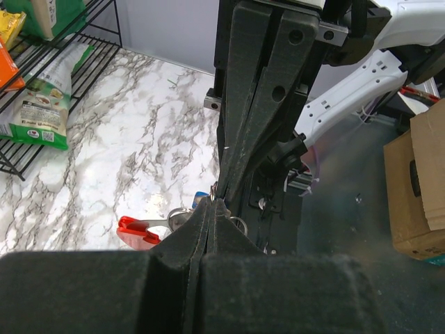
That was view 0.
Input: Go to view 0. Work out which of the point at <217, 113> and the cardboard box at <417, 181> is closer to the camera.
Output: Looks like the cardboard box at <417, 181>.
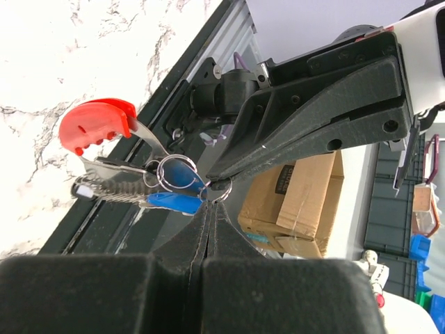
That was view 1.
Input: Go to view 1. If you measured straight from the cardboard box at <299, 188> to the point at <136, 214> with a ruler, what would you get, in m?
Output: It comes to 0.373 meters.
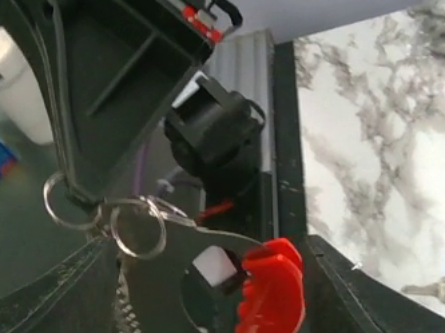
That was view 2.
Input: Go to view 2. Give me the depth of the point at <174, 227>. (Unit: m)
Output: About 0.197 meters.
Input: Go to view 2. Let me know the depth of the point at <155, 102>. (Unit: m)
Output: 0.229 meters from the camera.
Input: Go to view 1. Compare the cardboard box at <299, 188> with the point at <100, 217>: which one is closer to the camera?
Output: The point at <100, 217> is in front.
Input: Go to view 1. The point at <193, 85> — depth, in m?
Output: The camera is 0.519 meters from the point at <193, 85>.
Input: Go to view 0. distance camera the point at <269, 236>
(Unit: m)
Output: 0.535 meters or so.
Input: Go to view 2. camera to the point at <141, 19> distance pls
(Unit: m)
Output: Roughly 0.227 meters from the viewpoint.
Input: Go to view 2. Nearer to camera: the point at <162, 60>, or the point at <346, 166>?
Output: the point at <162, 60>
